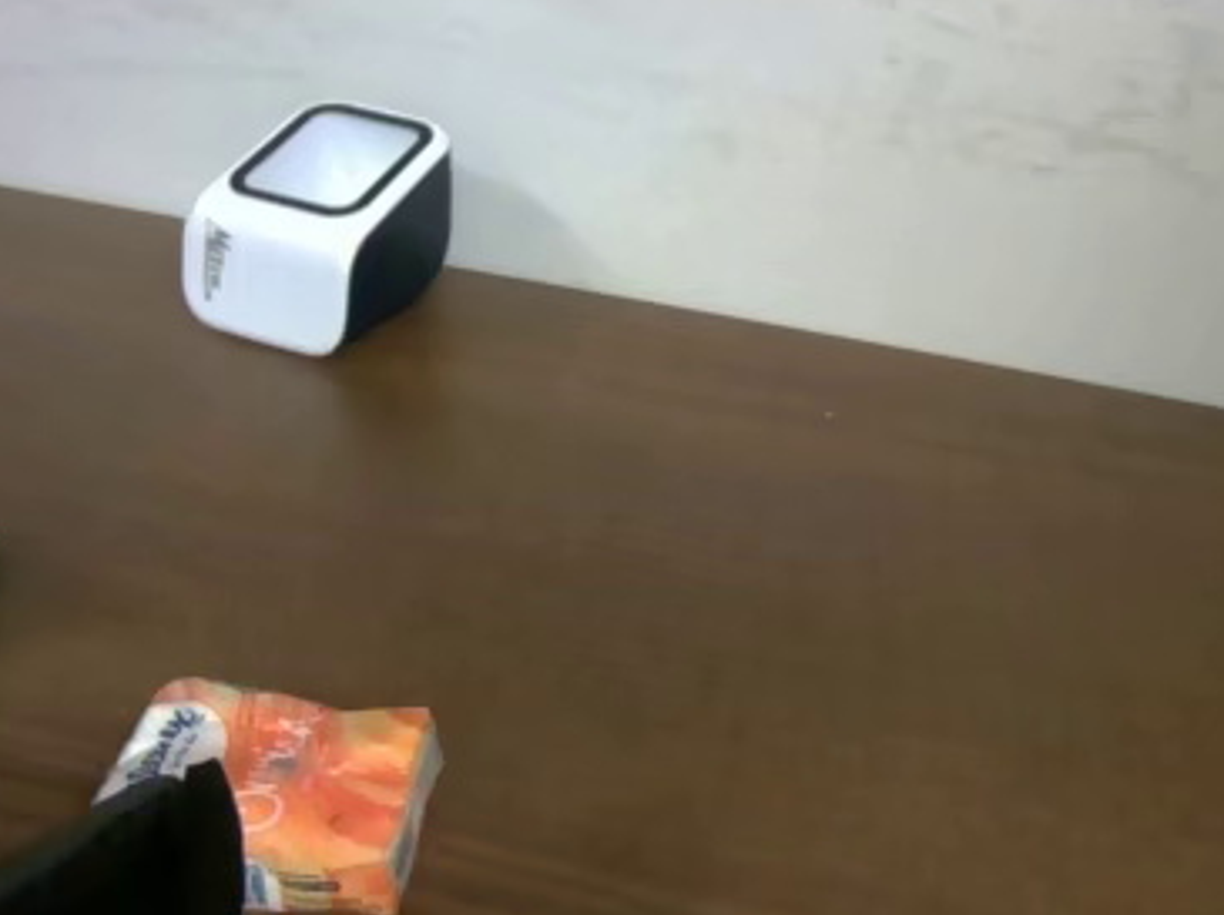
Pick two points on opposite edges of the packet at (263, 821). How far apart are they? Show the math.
Real span ≈ 5.3 cm
Endpoints: (252, 906), (281, 696)
Span in the image = √((281 - 252)² + (906 - 696)²) = 212 px
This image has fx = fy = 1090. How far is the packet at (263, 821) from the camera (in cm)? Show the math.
Distance from the camera = focal length × real span / span in the image = 1090 × 5.3 / 212 = 27.2 cm
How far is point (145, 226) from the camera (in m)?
0.629
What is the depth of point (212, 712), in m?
0.285
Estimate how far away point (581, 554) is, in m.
0.414
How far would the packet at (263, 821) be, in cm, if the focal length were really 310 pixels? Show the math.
Distance from the camera = focal length × real span / span in the image = 310 × 5.3 / 212 = 7.8 cm
